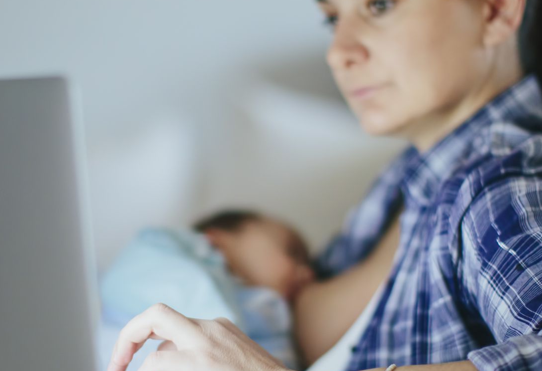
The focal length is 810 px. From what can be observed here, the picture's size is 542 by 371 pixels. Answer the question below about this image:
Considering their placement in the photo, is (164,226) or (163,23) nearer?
(164,226)

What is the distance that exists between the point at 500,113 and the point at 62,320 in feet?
2.65

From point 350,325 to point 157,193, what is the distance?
740 mm

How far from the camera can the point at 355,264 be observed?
4.87 ft

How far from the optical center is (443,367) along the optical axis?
700 mm

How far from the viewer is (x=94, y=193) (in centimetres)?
192

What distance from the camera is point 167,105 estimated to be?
2.36 meters

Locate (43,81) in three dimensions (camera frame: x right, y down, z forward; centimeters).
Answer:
(-14, -7, 50)

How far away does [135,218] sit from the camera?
188 cm

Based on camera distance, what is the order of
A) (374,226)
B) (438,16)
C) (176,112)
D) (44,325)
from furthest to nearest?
(176,112) > (374,226) > (438,16) > (44,325)

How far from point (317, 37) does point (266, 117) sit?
0.48m

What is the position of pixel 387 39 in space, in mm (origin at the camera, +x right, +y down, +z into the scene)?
(169, -212, 1190)

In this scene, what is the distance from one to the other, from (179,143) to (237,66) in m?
0.42

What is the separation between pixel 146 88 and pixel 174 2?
10.3 inches

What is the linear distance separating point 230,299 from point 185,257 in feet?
0.37

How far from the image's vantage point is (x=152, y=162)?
195 centimetres

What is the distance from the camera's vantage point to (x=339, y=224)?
71.6 inches

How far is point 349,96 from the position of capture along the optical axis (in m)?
1.27

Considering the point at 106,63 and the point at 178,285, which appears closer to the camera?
the point at 178,285

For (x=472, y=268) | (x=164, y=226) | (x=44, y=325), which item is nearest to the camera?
(x=44, y=325)

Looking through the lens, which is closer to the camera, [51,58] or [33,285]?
[33,285]

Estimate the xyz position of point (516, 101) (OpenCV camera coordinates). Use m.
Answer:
(0.35, -0.12, 1.16)

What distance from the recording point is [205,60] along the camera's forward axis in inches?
92.1
